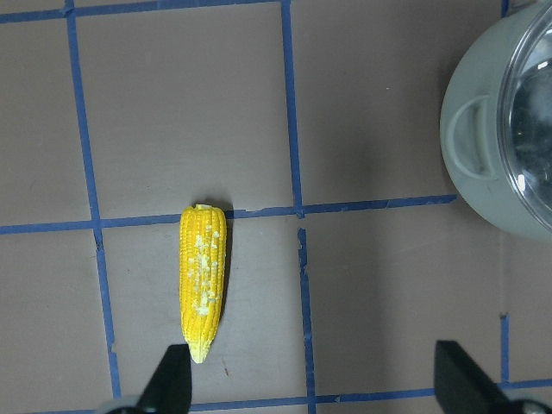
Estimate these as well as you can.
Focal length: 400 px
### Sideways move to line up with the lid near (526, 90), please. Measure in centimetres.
Right 24.0 cm

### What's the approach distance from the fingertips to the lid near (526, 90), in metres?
0.270 m

